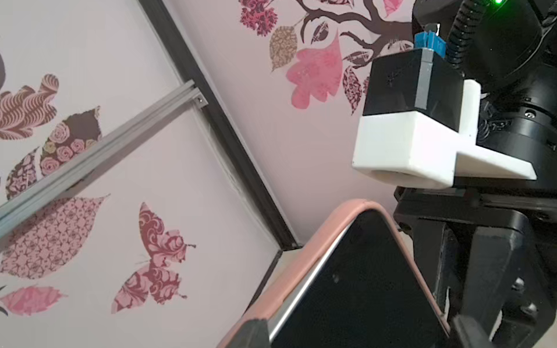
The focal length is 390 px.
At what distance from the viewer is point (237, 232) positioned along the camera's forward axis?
96.5 cm

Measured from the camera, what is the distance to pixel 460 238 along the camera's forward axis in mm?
185

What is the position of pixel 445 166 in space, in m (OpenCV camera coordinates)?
(0.062, -0.003, 0.136)

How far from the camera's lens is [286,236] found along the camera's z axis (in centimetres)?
104.2

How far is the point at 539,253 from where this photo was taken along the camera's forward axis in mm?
169

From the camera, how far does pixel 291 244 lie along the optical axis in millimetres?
1048

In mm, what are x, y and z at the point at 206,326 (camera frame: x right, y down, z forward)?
(-129, 273, 849)

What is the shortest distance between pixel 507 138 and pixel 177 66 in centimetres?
80.2

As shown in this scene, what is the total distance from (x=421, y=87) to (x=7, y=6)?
0.725 m

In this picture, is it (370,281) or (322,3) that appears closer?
(370,281)

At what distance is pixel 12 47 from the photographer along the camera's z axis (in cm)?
65.5

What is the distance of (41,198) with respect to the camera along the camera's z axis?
2.074ft

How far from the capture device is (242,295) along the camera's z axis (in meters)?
0.930

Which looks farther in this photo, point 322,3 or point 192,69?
point 192,69

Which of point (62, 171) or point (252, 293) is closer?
point (62, 171)

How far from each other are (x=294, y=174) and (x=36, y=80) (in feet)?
1.666

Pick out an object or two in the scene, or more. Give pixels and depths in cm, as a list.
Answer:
- phone [351,332]: 12.8 cm

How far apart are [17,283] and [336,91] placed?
56.8cm
